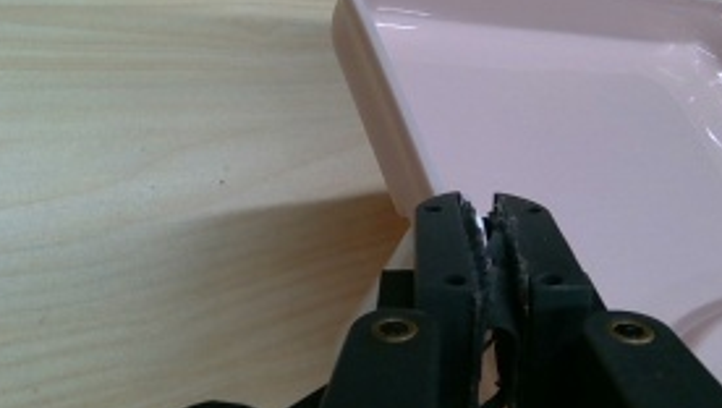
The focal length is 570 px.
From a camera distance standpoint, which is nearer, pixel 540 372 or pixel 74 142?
pixel 540 372

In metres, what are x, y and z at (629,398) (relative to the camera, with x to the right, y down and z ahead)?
(0.029, 0.021, 0.059)

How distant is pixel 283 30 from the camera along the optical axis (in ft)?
0.835

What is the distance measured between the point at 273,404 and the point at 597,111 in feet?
0.535

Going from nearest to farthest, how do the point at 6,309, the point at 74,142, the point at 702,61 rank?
the point at 6,309
the point at 74,142
the point at 702,61

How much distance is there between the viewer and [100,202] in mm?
197

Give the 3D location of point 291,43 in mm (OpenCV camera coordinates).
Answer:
(-29, -70, 254)

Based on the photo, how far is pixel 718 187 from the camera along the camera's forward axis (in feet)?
0.708

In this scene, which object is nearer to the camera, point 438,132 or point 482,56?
point 438,132

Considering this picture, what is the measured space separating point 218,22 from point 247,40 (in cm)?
1.3

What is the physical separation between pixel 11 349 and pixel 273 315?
7.6cm

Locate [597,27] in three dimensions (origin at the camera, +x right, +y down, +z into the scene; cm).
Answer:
(10.0, -7.4, 23.0)

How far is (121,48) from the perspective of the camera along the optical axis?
0.219m

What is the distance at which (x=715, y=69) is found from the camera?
248 millimetres

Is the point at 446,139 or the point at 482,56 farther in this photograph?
the point at 482,56

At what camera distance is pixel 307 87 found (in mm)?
248

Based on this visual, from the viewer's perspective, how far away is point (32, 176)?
0.191 m

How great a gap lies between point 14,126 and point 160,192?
4.7cm

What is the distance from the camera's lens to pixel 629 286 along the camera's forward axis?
179mm

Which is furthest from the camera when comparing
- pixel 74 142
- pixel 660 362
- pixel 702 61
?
pixel 702 61

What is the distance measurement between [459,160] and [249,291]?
0.087 metres

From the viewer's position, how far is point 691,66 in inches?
9.79

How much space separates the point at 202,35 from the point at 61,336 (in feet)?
0.406
